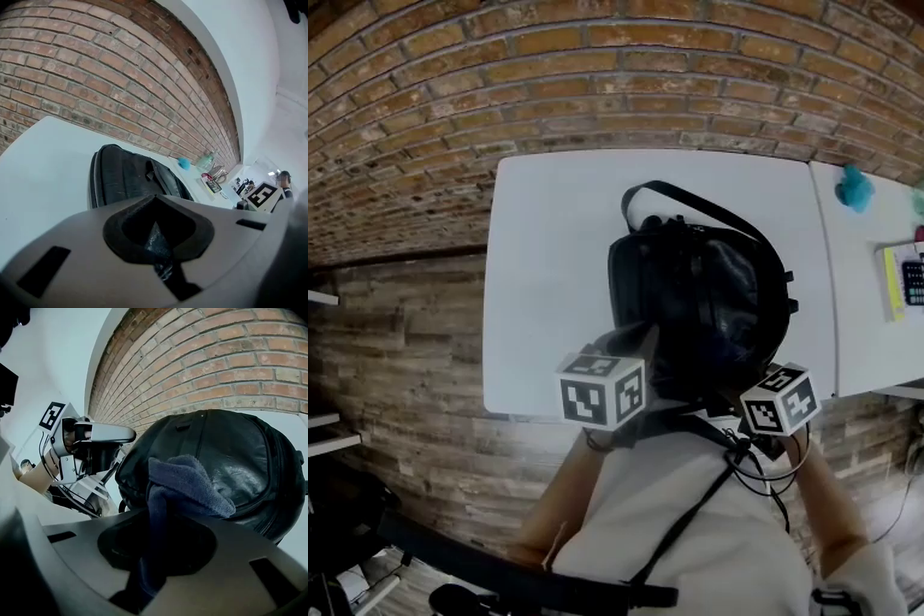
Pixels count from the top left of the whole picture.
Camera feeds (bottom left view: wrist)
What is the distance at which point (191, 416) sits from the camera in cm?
19.5

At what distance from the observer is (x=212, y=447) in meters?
0.124

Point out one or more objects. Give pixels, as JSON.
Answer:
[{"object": "dark blue cloth", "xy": [190, 482]}, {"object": "backpack", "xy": [246, 452]}]

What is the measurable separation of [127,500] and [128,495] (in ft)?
0.041

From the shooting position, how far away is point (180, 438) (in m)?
0.161

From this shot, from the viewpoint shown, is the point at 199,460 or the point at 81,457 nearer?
the point at 199,460

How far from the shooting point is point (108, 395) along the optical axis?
0.809 m

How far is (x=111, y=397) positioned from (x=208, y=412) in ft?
3.433

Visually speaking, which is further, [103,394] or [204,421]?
[103,394]

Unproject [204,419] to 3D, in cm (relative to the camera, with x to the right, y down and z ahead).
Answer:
(10.6, -9.1, 16.5)

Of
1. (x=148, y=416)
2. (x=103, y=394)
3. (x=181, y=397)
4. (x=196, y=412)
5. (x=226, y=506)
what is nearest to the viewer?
(x=226, y=506)

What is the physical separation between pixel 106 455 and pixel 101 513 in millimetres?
2038

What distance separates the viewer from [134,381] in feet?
1.684

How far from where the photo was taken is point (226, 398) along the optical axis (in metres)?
0.294

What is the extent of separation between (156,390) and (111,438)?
0.548 metres

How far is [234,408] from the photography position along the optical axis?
303mm

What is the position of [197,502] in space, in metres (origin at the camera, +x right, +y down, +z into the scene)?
(0.051, 0.047, 0.094)

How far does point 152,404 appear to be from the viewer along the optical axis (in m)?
0.605
